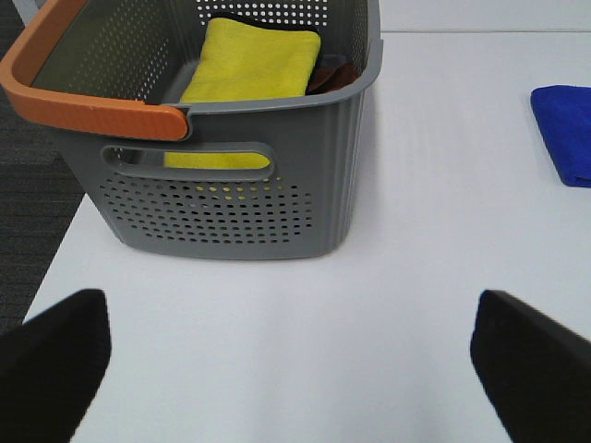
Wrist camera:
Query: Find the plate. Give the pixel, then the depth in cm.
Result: There isn't a plate in this view.
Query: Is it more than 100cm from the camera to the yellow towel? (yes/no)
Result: no
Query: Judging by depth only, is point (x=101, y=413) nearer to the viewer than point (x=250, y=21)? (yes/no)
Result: yes
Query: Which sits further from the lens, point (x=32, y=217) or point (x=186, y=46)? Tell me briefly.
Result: In this photo, of point (x=186, y=46) and point (x=32, y=217), the more distant one is point (x=32, y=217).
